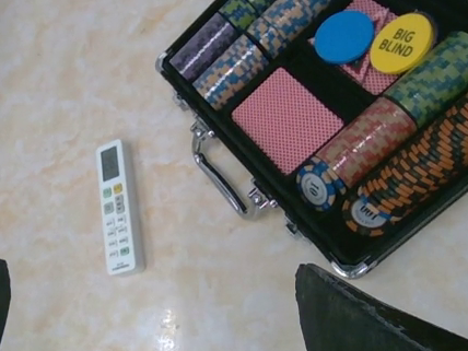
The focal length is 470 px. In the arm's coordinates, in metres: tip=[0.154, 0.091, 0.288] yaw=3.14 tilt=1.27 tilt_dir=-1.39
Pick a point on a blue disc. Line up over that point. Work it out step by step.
Blue disc: at (344, 35)
Going straight down, the gripper lands at: (333, 338)
Offset right in the picture ≈ 0.049 m
Offset up in the picture ≈ 0.254 m
Picture right, in the arm's axes = (cos(yaw), sin(yaw)) = (cos(3.14), sin(3.14)) = (-1.000, 0.002)
Picture up, in the arm's axes = (-sin(yaw), cos(yaw)) = (-0.002, -1.000)
Move = offset right · picture right + offset up · picture up = 0.049 · (-1.000, 0.002) + 0.254 · (-0.002, -1.000) = (-0.050, -0.254) m
Goal = tip + move = (0.154, 0.091) + (-0.050, -0.254) = (0.104, -0.163) m
Length of the move = √((-0.050)² + (-0.254)²) = 0.259 m
Already lined up (within 0.02 m)? 0.259 ≥ 0.02, so no
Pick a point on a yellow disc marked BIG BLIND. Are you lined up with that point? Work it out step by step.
Yellow disc marked BIG BLIND: at (400, 44)
Going straight down, the gripper lands at: (333, 338)
Offset right in the picture ≈ 0.090 m
Offset up in the picture ≈ 0.222 m
Picture right, in the arm's axes = (cos(yaw), sin(yaw)) = (cos(3.14), sin(3.14)) = (-1.000, 0.002)
Picture up, in the arm's axes = (-sin(yaw), cos(yaw)) = (-0.002, -1.000)
Move = offset right · picture right + offset up · picture up = 0.090 · (-1.000, 0.002) + 0.222 · (-0.002, -1.000) = (-0.090, -0.222) m
Goal = tip + move = (0.154, 0.091) + (-0.090, -0.222) = (0.064, -0.131) m
Length of the move = √((-0.090)² + (-0.222)²) = 0.240 m
Lined up (within 0.02 m)? 0.240 ≥ 0.02, so no
